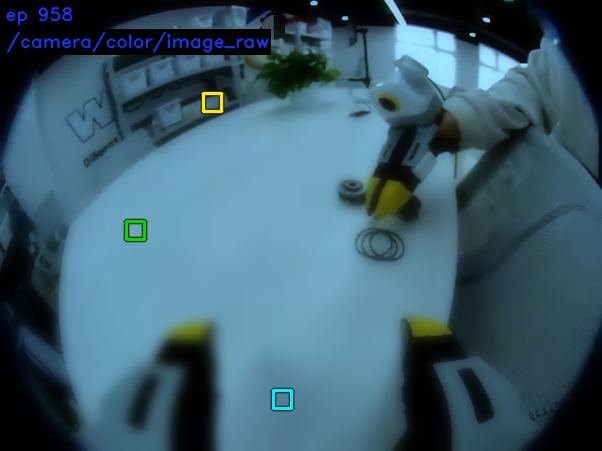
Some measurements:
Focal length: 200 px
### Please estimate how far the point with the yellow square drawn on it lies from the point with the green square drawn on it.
95.1 inches

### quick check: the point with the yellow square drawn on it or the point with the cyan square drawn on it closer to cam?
The point with the cyan square drawn on it

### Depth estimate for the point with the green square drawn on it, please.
11.3 inches

